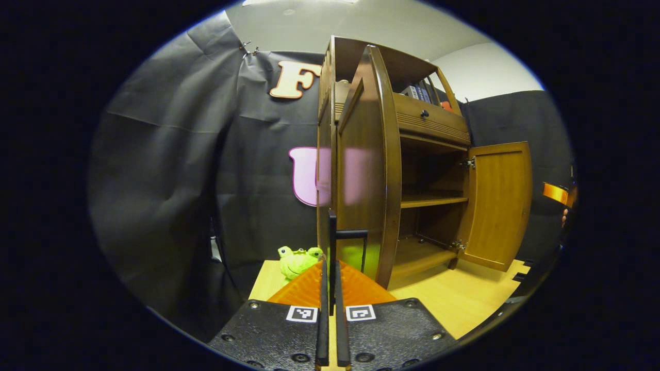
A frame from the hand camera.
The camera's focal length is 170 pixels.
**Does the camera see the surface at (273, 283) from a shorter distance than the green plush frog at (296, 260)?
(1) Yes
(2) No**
2

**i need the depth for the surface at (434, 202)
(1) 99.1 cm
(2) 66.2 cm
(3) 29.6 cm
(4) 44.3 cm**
4

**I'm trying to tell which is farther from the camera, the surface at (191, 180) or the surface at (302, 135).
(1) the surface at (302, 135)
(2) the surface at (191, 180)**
1

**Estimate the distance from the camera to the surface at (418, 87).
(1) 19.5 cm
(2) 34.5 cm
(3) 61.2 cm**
3

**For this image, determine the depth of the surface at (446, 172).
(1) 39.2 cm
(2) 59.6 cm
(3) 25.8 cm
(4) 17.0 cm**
2

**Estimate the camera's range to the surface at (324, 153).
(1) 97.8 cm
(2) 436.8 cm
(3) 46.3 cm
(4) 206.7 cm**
3

